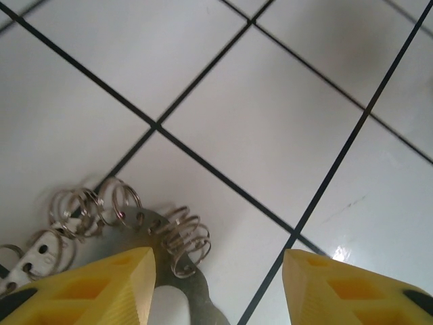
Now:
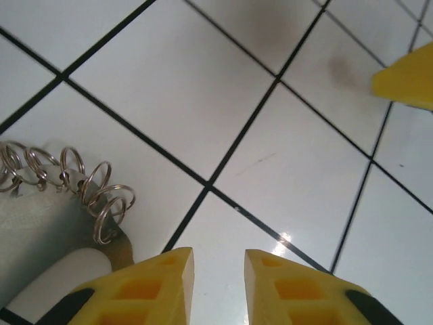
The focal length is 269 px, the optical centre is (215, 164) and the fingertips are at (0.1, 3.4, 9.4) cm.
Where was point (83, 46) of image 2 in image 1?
[170, 96]
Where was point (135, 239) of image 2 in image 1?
[214, 281]
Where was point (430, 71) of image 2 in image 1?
out of view
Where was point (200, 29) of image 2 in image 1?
[282, 65]
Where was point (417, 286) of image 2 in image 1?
out of view
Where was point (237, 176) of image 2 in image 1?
[325, 223]
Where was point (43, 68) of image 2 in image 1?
[141, 119]
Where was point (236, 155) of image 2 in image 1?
[323, 200]
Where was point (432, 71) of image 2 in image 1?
out of view
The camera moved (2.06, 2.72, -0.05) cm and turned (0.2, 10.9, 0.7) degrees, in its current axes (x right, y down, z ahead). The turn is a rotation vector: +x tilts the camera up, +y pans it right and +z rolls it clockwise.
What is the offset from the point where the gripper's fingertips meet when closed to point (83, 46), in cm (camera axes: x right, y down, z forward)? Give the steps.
Match in image 1: (170, 96)
Lens distortion: small
Without the rotation = (170, 96) rotated by (-0.2, -10.9, -0.7) degrees = (114, 94)
Parallax in y = 94 − 46 = 48 px
Pixels from centre = 94 − 164 = -70 px
Depth = (focal length × move down − pixels from centre × move ahead) / parallax = (269 × 2.72 − (-70) × (-0.05)) / 48 = (731.68 − 3.5) / 48 = 728.18 / 48 = 15.2 cm
Right of the camera = (x − centre x) × depth / focal length = (83 − 215) × 15.2 / 269 = -7.5 cm
Down from the camera = (y − centre y) × depth / focal length = (46 − 164) × 15.2 / 269 = -6.7 cm
From the fingertips = (right, down, depth) − fingertips = (-7.5, -6.7, 15.2) − (0.1, 3.4, 9.4) = (-7.6, -10.1, 5.8) cm
Is that point where the fingertips would close? no
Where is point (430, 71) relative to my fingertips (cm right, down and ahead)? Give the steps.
Match in image 1: out of view, so can't triangulate
Depth by eye ≈ 10.3 cm
Right of the camera ≈ 8.4 cm
Down from the camera ≈ -3.6 cm
From the fingertips = (right, down, depth) − fingertips = (8.4, -3.6, 10.3) − (0.1, 3.4, 9.4) = (8.3, -7.0, 0.9) cm
Is that point where the fingertips would close? no
